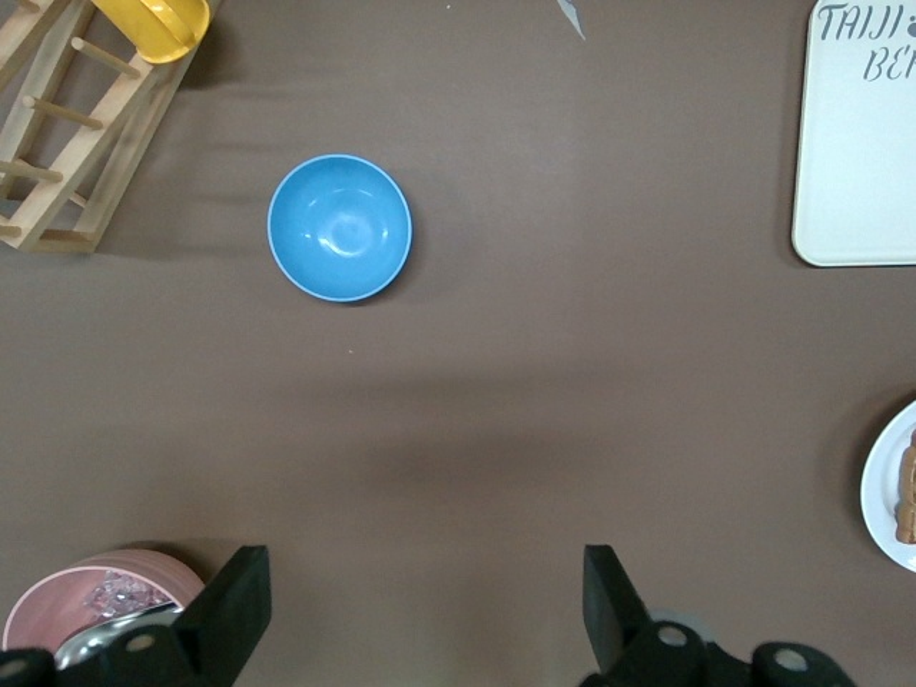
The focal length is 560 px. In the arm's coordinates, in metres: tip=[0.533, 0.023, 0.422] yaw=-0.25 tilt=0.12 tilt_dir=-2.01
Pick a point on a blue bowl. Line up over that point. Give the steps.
Blue bowl: at (338, 215)
Spot straight below the gripper: (461, 328)
Error right in the picture ~ -0.118 m
Error up in the picture ~ 0.118 m
Picture right, in the arm's axes = (cos(yaw), sin(yaw)) = (cos(-0.25), sin(-0.25)) = (0.969, -0.247)
Picture up, in the arm's axes = (-sin(yaw), cos(yaw)) = (0.247, 0.969)
Move = error right * picture right + error up * picture up = -0.118 * (0.969, -0.247) + 0.118 * (0.247, 0.969) = (-0.085, 0.143) m
Goal = tip + move = (0.533, 0.023) + (-0.085, 0.143) = (0.448, 0.166) m
Distance to move = sqrt((-0.085)**2 + 0.143**2) = 0.166 m
Lined up to begin with (within 0.02 m)? 0.166 >= 0.02, so no
